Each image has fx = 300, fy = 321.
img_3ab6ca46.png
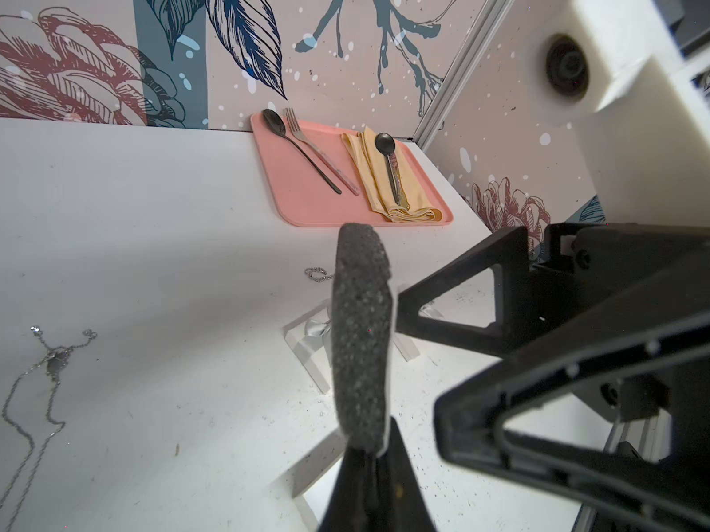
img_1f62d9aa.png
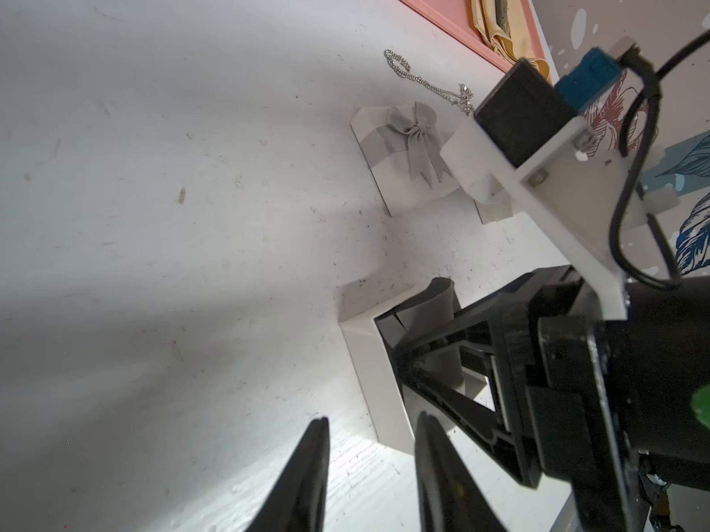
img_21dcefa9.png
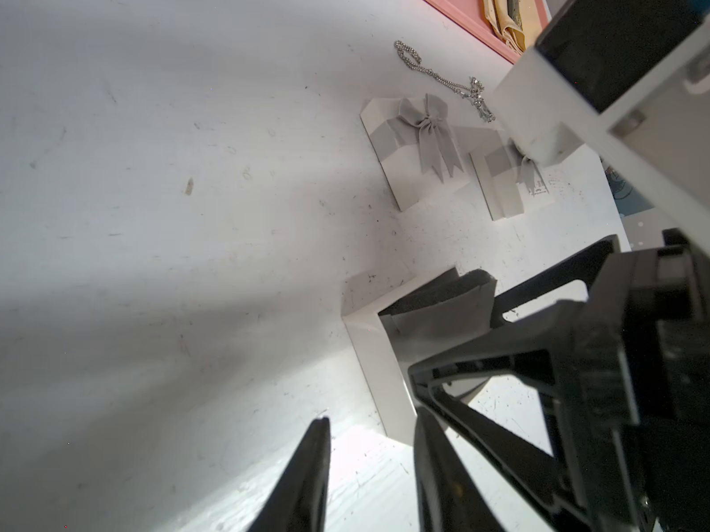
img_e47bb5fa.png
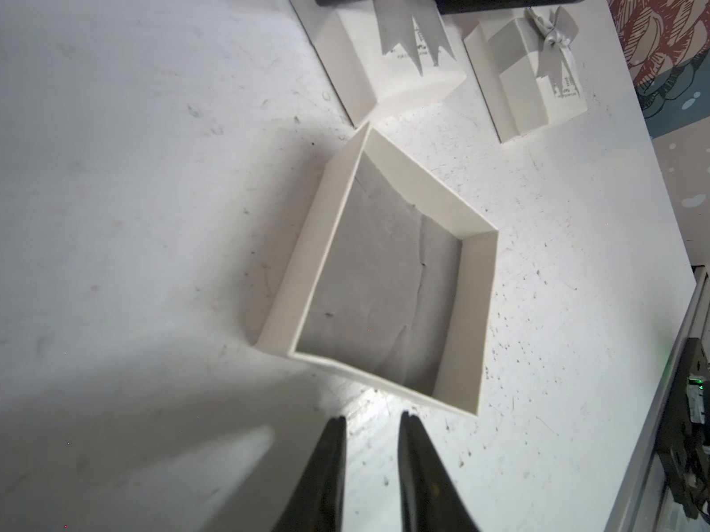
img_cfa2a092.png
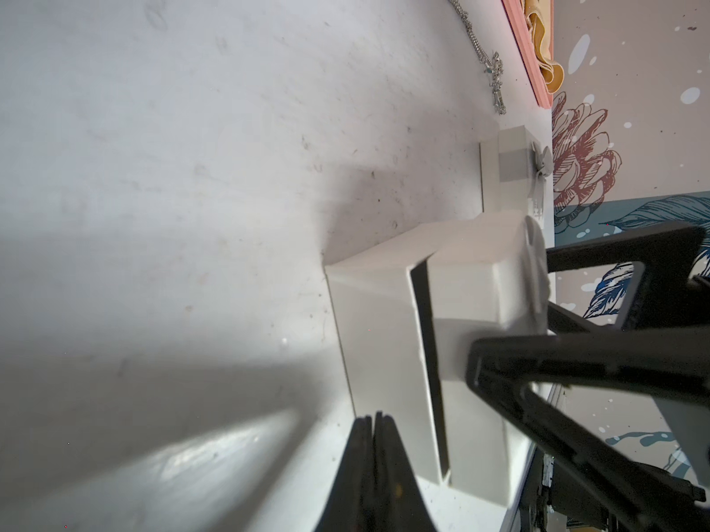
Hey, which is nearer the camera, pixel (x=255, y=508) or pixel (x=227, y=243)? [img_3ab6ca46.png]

Pixel (x=255, y=508) is closer to the camera.

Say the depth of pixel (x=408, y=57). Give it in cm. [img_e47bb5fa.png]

Around 12.9 cm.

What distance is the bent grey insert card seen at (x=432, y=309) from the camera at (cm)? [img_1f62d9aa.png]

I'd say 15.9 cm.

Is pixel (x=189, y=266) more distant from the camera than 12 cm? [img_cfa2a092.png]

no

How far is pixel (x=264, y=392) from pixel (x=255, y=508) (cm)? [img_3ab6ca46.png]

Roughly 8.7 cm.

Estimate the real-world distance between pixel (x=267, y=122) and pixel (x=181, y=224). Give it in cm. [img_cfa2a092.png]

3.6 cm or so.

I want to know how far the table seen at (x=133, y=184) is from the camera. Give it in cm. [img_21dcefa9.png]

It's 13.6 cm away.

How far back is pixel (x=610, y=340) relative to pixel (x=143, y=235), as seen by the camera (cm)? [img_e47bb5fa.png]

About 15.1 cm.

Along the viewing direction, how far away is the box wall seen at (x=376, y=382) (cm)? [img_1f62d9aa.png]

16.7 cm or so.

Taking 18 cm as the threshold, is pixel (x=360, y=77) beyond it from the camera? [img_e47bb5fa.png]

no

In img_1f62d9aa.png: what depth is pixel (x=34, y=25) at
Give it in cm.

Its depth is about 13.5 cm.

